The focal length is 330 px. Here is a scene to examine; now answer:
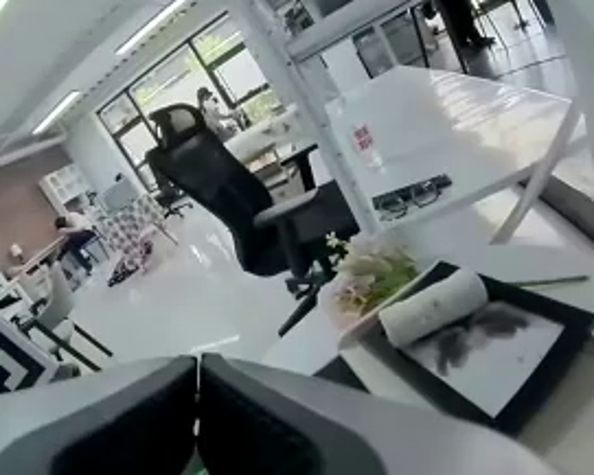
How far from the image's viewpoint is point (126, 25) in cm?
329.9

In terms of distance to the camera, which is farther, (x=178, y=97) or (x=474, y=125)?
(x=178, y=97)

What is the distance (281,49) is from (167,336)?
2256 mm

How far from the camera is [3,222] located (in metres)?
3.693

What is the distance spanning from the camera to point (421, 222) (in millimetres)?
707

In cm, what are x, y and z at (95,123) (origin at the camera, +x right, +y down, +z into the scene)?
(-292.2, -166.9, 405.3)

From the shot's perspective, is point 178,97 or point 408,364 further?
point 178,97

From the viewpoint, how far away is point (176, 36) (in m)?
4.015

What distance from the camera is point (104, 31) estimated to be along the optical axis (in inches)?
125.31

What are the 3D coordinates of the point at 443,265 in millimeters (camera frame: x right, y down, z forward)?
(147, 30, 337)

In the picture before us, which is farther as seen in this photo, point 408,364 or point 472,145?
point 472,145

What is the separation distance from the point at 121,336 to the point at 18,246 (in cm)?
300.7

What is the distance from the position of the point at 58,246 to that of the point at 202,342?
380.6 cm

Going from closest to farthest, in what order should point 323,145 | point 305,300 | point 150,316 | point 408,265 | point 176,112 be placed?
1. point 408,265
2. point 323,145
3. point 176,112
4. point 305,300
5. point 150,316

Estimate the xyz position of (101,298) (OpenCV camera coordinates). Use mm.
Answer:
(-2242, 788, 3434)

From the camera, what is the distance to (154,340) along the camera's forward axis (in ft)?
7.511

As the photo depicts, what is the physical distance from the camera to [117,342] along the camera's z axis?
8.101 ft

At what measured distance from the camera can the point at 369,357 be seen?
11.91 inches

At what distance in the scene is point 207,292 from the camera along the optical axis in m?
2.606

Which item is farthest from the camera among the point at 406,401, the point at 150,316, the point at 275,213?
the point at 150,316

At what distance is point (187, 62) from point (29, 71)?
7.361 feet

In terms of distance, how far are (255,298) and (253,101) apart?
134.71 inches

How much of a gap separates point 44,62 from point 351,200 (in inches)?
182.92
